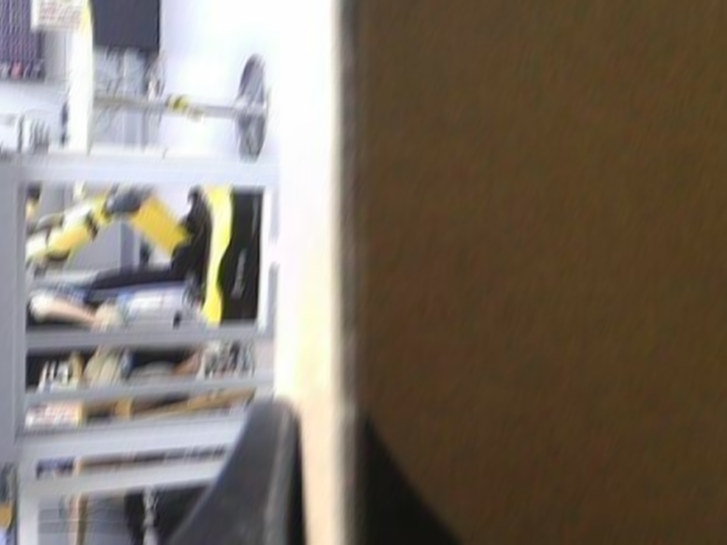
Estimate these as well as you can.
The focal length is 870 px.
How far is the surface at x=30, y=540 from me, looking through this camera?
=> approx. 1.74 meters
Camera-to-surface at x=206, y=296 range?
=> approx. 3.44 meters
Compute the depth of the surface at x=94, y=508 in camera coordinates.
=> approx. 3.54 meters
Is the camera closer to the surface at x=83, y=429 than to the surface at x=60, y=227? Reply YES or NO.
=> YES
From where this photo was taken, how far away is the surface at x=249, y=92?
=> approx. 3.65 meters
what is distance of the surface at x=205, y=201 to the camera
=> approx. 3.51 meters
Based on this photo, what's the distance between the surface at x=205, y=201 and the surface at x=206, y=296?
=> approx. 0.40 meters
